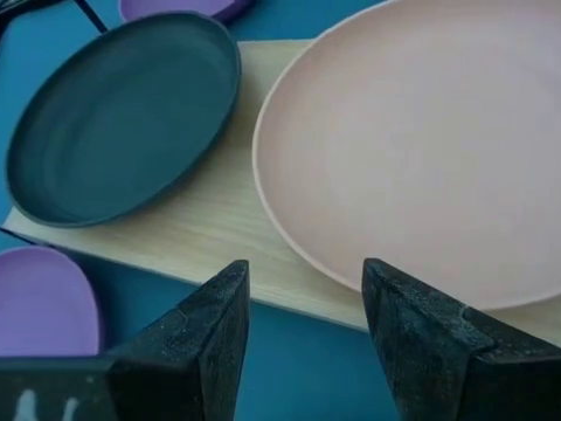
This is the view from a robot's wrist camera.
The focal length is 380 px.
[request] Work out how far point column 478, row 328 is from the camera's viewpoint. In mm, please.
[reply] 66 mm.
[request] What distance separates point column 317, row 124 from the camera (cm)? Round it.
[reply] 25 cm.
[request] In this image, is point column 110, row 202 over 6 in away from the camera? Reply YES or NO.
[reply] YES.
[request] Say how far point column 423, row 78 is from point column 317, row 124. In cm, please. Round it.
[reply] 7 cm.
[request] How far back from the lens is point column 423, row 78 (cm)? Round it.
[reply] 24 cm.
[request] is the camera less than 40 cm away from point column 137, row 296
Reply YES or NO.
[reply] YES.
